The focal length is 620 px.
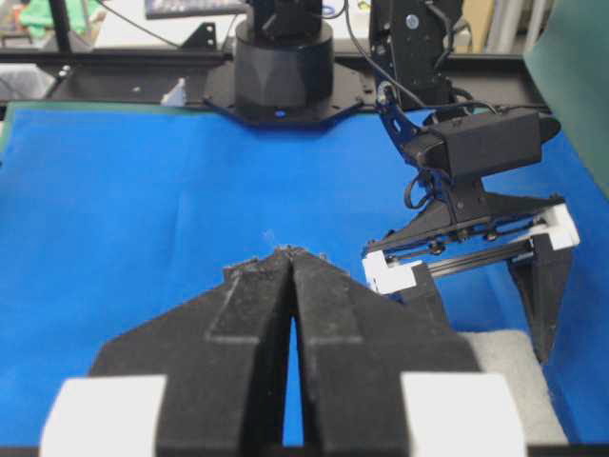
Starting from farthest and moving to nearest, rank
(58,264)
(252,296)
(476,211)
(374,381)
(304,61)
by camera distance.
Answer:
(304,61)
(58,264)
(476,211)
(252,296)
(374,381)

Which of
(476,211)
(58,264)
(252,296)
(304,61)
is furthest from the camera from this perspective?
(304,61)

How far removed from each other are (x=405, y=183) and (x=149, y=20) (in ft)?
2.262

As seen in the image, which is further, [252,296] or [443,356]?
[252,296]

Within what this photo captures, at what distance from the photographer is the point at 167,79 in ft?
2.804

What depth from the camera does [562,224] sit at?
0.396m

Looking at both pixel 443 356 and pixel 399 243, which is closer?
pixel 443 356

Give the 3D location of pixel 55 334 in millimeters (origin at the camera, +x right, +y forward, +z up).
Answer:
(-191, 481, -75)

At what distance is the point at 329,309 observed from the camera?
0.326ft

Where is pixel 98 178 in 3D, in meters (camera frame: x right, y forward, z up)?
(-0.214, 0.654, 0.062)

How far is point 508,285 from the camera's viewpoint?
0.535 metres

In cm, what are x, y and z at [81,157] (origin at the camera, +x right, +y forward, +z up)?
(-24.3, 68.6, 8.9)

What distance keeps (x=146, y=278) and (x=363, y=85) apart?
44.2 cm

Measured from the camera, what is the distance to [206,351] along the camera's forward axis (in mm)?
82

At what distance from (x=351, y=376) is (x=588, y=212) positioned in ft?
2.019

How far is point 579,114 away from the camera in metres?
0.707

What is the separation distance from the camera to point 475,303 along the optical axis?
0.518 meters

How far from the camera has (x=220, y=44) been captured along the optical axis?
0.935 metres

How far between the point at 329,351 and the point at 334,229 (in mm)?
512

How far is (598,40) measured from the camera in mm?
674

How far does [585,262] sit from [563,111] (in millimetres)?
256

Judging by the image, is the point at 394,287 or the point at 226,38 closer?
the point at 394,287

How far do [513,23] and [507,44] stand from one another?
8.6cm
